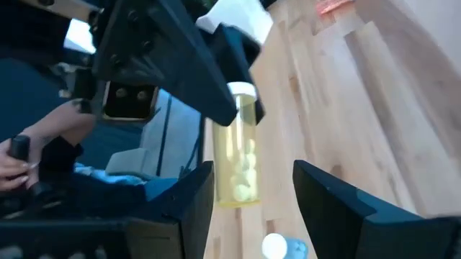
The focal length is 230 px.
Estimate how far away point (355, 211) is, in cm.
6.1
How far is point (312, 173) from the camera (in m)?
0.089
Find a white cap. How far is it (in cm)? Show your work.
Pixel: (274, 242)
Edges: (262, 246), (287, 246)
Apparent size = 287 − 262 = 25 px
Actual size ≈ 2.6 cm
Distance from the camera = focal length × actual size / apparent size = 230 × 2.6 / 25 = 23.9 cm
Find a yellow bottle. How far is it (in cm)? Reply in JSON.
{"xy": [234, 137], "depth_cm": 12.4}
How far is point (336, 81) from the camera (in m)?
0.350
